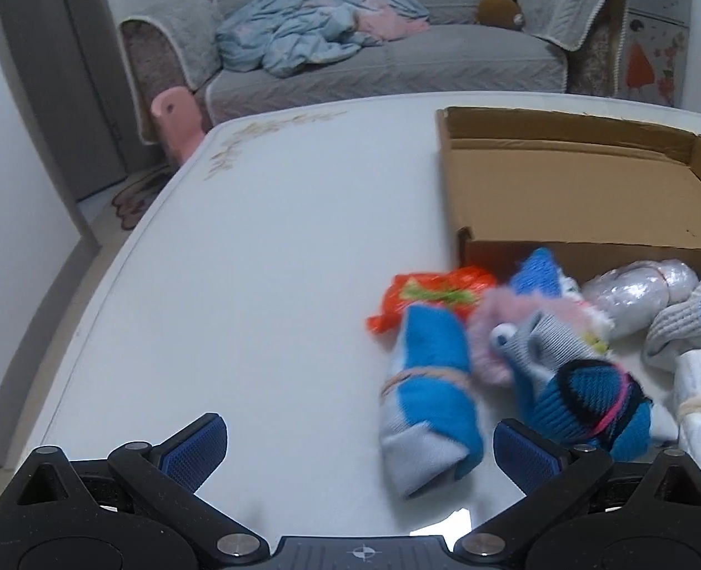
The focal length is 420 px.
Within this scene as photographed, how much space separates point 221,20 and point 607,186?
1615 millimetres

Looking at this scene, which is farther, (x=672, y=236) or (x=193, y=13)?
(x=193, y=13)

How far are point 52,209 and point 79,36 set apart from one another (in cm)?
101.5

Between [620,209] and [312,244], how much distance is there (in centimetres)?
27.7

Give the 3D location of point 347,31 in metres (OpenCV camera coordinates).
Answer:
(-0.016, -0.835, 1.185)

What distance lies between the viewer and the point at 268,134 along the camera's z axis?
55.0 cm

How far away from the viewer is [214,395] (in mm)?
242

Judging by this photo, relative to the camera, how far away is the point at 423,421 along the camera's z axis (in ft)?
0.51

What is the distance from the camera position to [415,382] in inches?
6.70

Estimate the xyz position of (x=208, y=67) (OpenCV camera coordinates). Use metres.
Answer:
(-0.500, -0.780, 1.267)

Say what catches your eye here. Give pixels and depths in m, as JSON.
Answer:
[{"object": "white table", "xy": [254, 261], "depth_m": 0.335}, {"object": "blue-and-white sock roll", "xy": [428, 399], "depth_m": 0.163}, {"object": "cardboard box", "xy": [576, 183], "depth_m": 0.350}]

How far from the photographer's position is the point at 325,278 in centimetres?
30.4

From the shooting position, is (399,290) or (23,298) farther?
(23,298)

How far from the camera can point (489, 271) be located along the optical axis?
0.25m

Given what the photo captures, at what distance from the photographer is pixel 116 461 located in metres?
0.08

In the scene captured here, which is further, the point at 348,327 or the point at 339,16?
the point at 339,16

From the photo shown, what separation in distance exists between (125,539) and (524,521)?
0.221 feet

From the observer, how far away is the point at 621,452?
14.6cm
